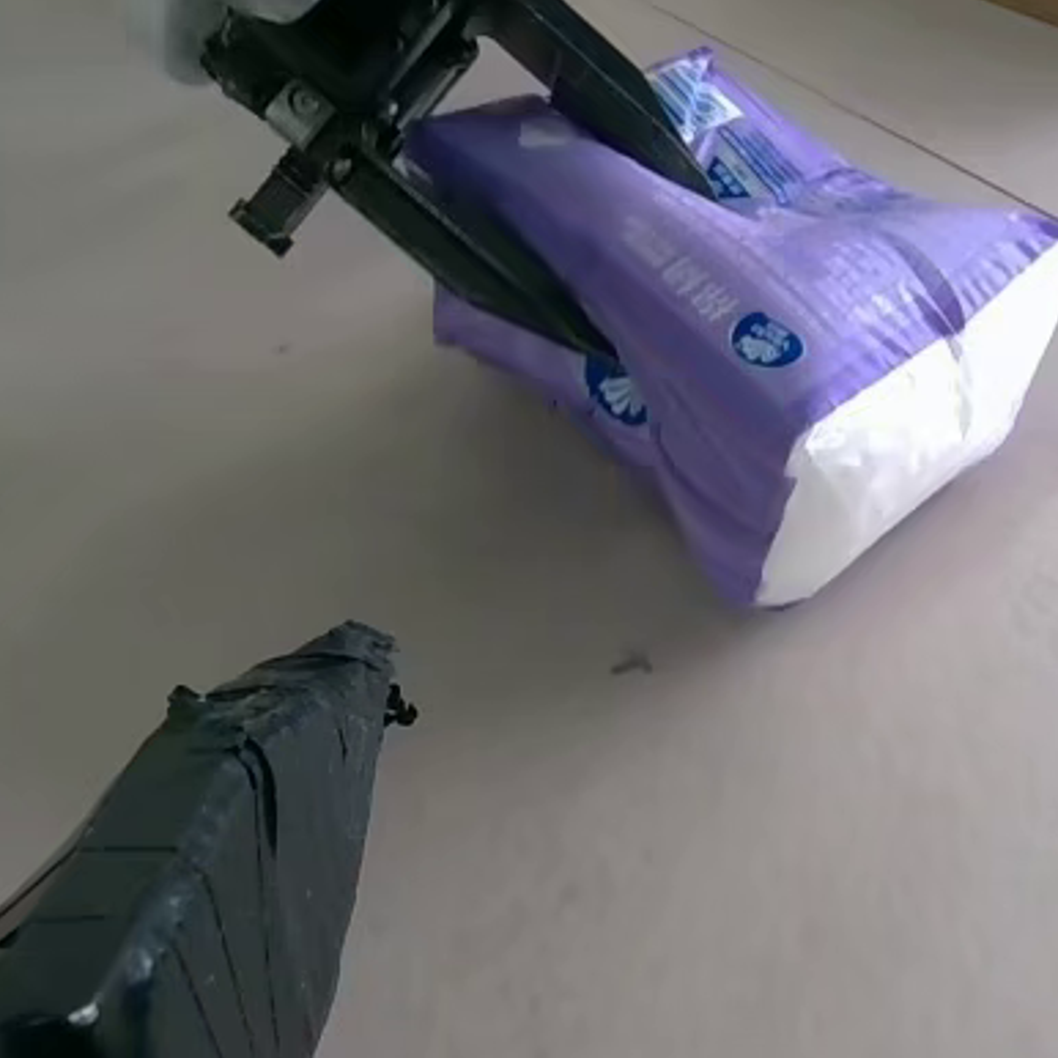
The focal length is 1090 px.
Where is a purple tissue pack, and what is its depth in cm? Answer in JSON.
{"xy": [831, 335], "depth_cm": 19.0}
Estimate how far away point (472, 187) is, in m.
0.21
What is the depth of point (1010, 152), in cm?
33.0
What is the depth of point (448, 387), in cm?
25.9
